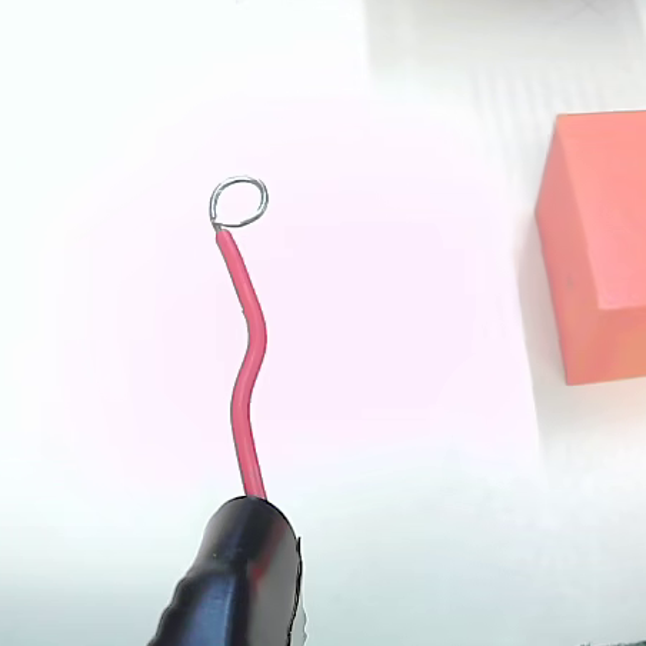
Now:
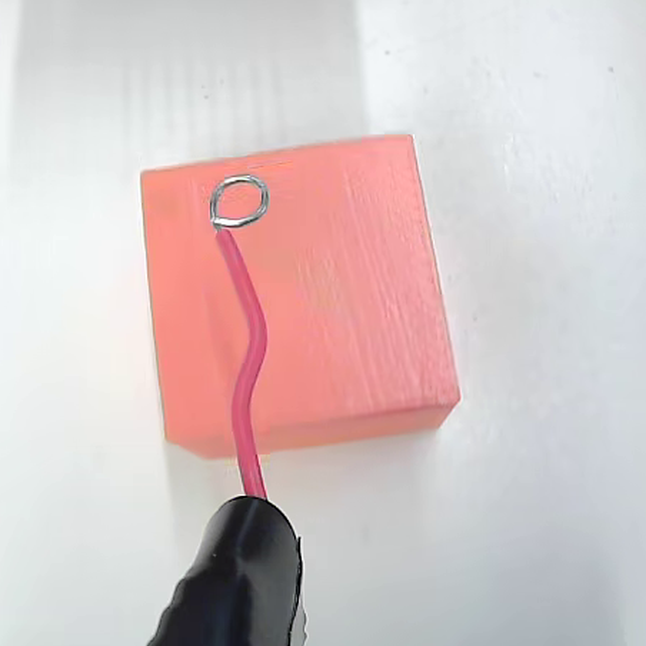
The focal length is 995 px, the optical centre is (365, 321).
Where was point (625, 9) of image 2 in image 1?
out of view
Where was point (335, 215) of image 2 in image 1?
out of view
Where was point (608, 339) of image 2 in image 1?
out of view
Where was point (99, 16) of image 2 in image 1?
[445, 36]
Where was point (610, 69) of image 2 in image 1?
out of view
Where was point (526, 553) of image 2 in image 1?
out of view
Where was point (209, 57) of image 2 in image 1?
[542, 76]
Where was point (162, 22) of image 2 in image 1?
[499, 46]
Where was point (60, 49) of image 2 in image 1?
[414, 56]
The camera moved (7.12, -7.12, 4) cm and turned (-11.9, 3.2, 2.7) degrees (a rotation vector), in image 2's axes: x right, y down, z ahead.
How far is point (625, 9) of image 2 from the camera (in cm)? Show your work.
In image 1: out of view, so can't triangulate
Depth ≈ 23.4 cm
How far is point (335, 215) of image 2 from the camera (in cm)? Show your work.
In image 1: out of view, so can't triangulate
Depth ≈ 17.2 cm
